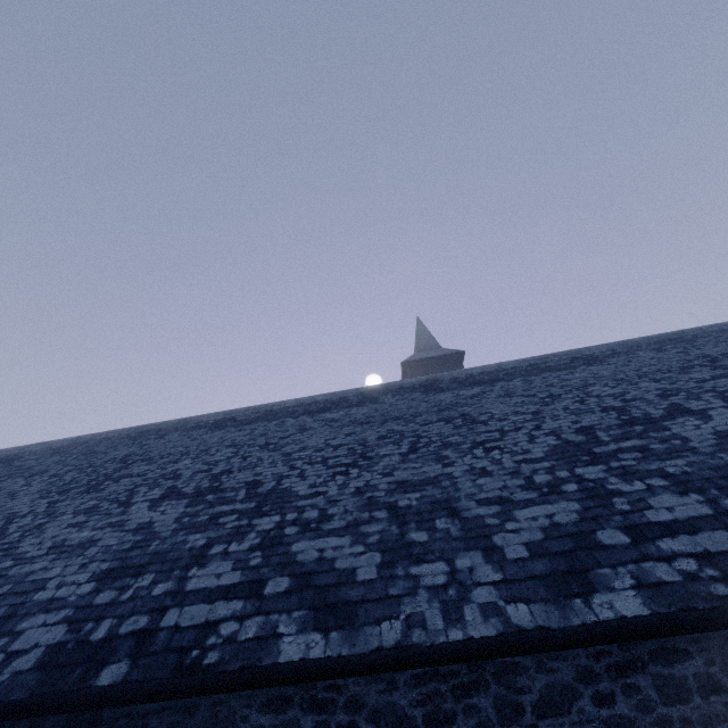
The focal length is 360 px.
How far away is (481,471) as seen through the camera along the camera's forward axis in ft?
22.1

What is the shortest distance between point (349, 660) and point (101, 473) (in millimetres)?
9205

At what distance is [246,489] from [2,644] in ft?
12.5

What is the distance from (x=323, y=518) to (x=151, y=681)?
291cm

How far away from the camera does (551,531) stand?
498 cm

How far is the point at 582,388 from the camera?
9.50 m

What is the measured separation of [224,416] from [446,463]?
8.43 metres

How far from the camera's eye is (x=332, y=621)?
4301mm

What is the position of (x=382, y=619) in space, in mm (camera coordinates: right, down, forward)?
(217, 2951, 4207)

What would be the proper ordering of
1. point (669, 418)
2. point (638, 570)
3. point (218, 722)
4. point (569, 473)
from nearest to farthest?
point (218, 722) → point (638, 570) → point (569, 473) → point (669, 418)

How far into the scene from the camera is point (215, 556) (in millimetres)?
5750

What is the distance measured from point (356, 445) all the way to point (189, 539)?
13.0ft

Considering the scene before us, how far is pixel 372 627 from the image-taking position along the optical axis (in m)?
4.13

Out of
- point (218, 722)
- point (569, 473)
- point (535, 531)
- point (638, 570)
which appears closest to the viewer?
point (218, 722)

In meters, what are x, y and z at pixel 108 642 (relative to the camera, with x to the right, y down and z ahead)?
(-3.24, 3.53, 4.62)

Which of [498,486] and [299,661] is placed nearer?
[299,661]

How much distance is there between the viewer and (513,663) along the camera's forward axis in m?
3.80

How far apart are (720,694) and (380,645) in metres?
3.26

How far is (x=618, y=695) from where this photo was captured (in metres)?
3.57

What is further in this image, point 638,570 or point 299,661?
point 638,570

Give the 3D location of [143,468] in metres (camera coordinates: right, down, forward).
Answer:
(-5.90, 2.79, 9.75)

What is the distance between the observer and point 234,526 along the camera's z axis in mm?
6465

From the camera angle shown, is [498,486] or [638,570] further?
[498,486]
